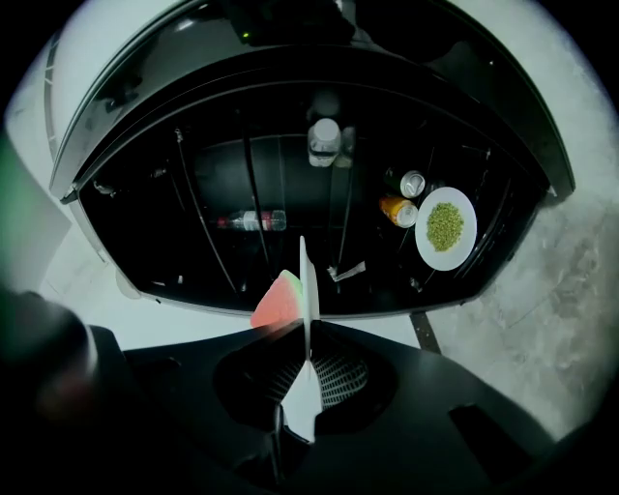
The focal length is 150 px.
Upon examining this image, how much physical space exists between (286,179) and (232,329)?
592 millimetres

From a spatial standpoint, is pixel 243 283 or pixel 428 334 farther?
pixel 428 334

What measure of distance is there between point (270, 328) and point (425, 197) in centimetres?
38.3

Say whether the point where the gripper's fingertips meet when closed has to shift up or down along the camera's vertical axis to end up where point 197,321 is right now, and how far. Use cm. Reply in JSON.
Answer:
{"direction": "down", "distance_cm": 27.2}

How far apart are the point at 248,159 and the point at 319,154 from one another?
0.134m

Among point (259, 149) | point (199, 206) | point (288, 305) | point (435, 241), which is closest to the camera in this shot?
point (288, 305)

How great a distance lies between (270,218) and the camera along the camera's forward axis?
41.8cm

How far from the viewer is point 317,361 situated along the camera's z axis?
0.314ft

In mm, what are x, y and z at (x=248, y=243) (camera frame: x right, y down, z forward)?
(-191, -18, 428)

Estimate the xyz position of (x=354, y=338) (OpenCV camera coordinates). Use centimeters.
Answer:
(2.6, 5.2, 7.5)

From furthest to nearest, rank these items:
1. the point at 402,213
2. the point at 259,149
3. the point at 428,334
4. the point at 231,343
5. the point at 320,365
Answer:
1. the point at 428,334
2. the point at 259,149
3. the point at 402,213
4. the point at 320,365
5. the point at 231,343

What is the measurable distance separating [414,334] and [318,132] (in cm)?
70.7

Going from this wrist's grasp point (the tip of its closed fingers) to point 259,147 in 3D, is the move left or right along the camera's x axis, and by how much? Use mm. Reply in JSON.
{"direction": "left", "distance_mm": 130}

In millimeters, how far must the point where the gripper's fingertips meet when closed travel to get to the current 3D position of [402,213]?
301

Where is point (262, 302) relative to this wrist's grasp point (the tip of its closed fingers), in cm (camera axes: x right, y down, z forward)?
(-4.3, 0.2, 3.7)

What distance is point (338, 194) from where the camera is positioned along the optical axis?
1.309 feet

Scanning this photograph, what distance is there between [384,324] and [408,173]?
1.760ft

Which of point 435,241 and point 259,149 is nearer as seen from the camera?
point 435,241

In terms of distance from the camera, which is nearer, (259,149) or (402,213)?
(402,213)

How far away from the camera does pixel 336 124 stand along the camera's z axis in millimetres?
178

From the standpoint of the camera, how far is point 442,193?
8.30 inches

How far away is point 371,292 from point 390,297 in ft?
0.139

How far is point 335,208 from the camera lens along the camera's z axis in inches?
16.88

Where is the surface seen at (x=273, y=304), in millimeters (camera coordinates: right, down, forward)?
(-37, 56, 140)

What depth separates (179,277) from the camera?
0.313 meters

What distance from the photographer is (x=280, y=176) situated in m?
0.388

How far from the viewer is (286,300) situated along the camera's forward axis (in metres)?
0.137
